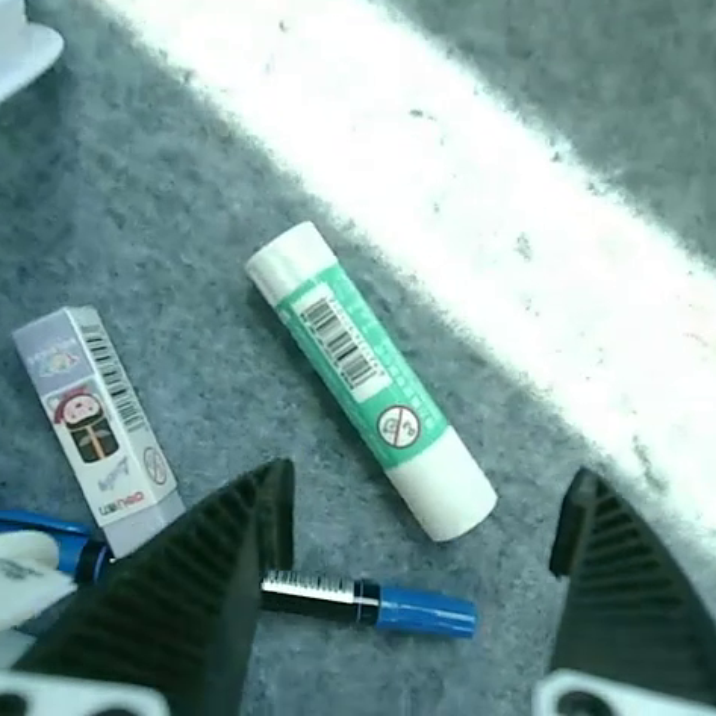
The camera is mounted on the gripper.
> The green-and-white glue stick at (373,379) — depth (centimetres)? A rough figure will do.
16 centimetres
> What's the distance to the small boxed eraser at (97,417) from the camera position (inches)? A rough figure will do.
6 inches
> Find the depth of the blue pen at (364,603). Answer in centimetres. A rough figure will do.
17 centimetres
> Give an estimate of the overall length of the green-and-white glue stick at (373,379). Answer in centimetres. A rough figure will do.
8 centimetres
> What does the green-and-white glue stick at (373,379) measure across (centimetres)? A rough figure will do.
2 centimetres
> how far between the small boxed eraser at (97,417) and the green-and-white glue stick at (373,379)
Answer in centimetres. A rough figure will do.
6 centimetres
